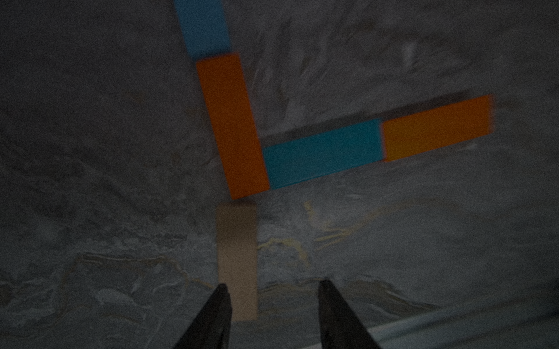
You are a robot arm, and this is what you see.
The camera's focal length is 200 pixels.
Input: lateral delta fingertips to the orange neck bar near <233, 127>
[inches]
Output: 1.1 inches to the left
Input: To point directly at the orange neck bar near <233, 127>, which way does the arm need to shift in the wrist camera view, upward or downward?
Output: Up
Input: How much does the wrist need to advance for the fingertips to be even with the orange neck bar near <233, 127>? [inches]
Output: 2.7 inches
